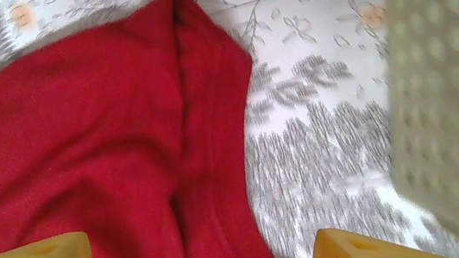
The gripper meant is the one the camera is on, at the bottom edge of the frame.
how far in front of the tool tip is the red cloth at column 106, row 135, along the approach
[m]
0.110 m.
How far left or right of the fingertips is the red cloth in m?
Left by 0.056 m.
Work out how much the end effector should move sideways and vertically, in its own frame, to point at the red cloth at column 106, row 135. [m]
Left by 0.056 m and down by 0.023 m.
